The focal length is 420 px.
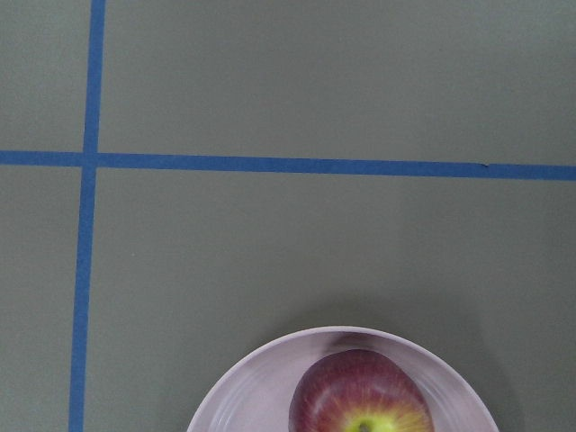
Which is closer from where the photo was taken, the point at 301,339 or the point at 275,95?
the point at 301,339

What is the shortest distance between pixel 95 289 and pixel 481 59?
0.305m

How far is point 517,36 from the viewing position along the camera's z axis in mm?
284

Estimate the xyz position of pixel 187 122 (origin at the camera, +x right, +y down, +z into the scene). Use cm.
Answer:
(-6.9, -6.5, 28.6)

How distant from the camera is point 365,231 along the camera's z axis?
28.1 cm

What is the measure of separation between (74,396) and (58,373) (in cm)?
1.9

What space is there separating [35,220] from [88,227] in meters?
0.037

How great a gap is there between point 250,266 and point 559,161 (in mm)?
220

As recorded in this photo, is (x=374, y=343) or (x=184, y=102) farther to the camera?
(x=184, y=102)

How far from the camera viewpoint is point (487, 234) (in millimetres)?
280

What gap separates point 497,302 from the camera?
278 millimetres

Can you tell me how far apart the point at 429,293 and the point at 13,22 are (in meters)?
0.344

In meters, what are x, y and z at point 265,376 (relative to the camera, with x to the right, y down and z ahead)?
(-0.014, 0.102, 0.267)

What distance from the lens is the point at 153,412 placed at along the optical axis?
28.0 centimetres

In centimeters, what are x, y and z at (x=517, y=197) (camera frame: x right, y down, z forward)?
(15.4, -1.4, 28.0)

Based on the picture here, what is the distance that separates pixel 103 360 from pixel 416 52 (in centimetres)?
29.8

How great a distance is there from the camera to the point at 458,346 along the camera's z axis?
0.277 meters

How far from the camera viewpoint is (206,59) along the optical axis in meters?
0.287

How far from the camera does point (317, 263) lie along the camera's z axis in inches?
11.08

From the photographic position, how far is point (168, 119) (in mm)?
286
